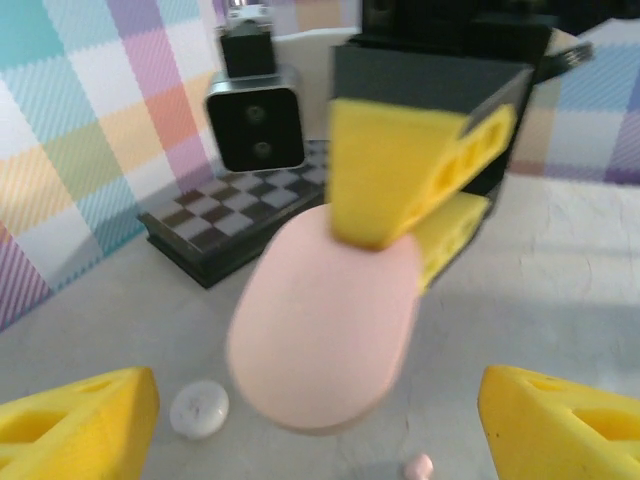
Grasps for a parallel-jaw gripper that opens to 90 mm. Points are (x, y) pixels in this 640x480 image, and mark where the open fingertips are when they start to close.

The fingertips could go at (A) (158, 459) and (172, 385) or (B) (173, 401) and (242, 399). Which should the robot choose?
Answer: B

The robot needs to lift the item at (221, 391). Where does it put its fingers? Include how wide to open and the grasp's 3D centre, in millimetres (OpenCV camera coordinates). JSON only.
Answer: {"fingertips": [[164, 440], [238, 391]], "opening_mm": 70, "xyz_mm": [-96, 149, 336]}

